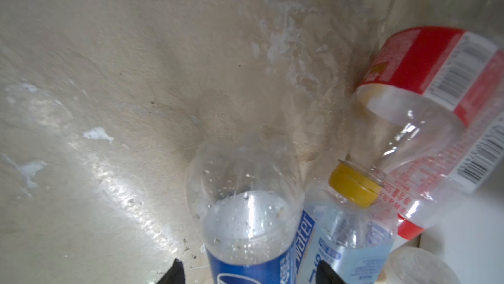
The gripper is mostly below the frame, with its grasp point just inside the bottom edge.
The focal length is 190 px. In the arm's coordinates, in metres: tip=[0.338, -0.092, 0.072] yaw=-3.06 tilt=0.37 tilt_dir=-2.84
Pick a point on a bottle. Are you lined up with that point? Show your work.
Bottle: at (248, 260)
Spot straight below the gripper: (252, 269)
Gap right in the picture ≈ -0.003 m
Gap up in the picture ≈ 0.009 m
Picture right, in the arm's axes = (cos(yaw), sin(yaw)) = (cos(-3.06), sin(-3.06)) = (-0.997, -0.082)
Picture up, in the arm's axes = (-sin(yaw), cos(yaw)) = (0.082, -0.997)
Move = gap right × picture right + gap up × picture up = -0.003 × (-0.997, -0.082) + 0.009 × (0.082, -0.997) = (0.004, -0.009) m
Goal = tip + move = (0.338, -0.092) + (0.004, -0.009) = (0.342, -0.101) m
Distance to move = √(0.004² + (-0.009)²) = 0.010 m
Lined up (within 0.02 m)? 0.010 < 0.02, so yes
